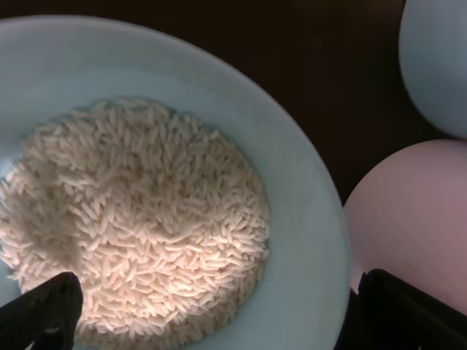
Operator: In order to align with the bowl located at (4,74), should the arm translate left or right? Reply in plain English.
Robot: Left, no doubt.
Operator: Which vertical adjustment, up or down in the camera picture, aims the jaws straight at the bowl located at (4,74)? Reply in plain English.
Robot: Up, as the camera sees it.
